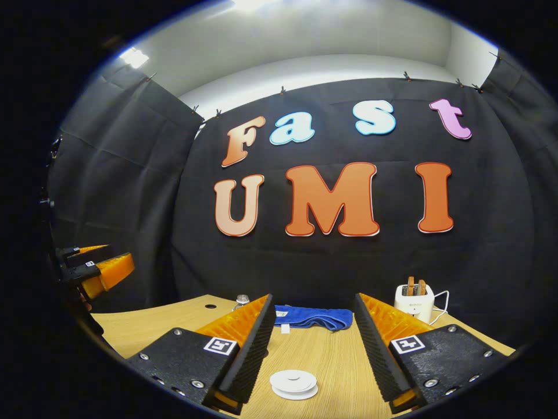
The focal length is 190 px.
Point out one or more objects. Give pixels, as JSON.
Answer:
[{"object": "teacup lid", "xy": [294, 383]}]

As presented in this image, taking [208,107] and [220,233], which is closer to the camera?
[220,233]

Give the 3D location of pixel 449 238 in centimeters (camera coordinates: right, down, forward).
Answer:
(56.5, 11.1, 41.8)

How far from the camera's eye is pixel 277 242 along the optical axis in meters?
0.708

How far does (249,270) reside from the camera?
0.741 meters

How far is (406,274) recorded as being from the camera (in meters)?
0.485

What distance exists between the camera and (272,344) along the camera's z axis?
39.6 centimetres

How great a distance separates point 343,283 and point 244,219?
0.493m

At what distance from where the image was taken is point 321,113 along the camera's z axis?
0.786 metres

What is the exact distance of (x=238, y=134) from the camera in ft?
3.189

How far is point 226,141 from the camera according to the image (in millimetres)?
993

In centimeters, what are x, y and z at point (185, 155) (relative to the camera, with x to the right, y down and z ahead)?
(-65.4, -40.8, 109.3)

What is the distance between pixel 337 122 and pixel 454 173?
561 mm

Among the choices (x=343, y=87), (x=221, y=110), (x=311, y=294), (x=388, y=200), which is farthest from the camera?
(x=221, y=110)

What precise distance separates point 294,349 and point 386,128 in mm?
956

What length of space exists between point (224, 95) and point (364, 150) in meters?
1.222

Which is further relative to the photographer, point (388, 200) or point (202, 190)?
point (202, 190)

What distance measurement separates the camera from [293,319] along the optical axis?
21.01 inches
